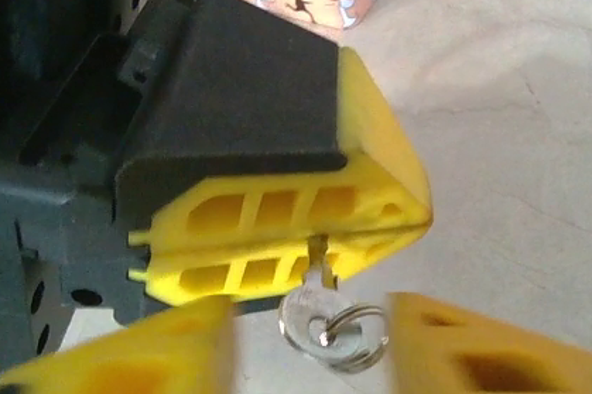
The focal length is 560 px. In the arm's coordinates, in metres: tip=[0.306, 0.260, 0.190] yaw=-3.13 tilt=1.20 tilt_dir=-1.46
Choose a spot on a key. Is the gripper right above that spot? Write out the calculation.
Key: at (320, 312)
Going straight down, the gripper lands: below the picture
Gap right in the picture ≈ 0.000 m
Gap up in the picture ≈ 0.006 m
Picture right, in the arm's axes = (cos(yaw), sin(yaw)) = (cos(-3.13), sin(-3.13)) = (-1.000, -0.012)
Picture up, in the arm's axes = (-sin(yaw), cos(yaw)) = (0.012, -1.000)
Move = gap right × picture right + gap up × picture up = 0.000 × (-1.000, -0.012) + 0.006 × (0.012, -1.000) = (0.000, -0.006) m
Target = tip + move = (0.306, 0.260) + (0.000, -0.006) = (0.306, 0.254) m
Distance to move = √(0.000² + (-0.006)²) = 0.006 m
Lined up (within 0.02 m)? 0.006 < 0.02, so yes
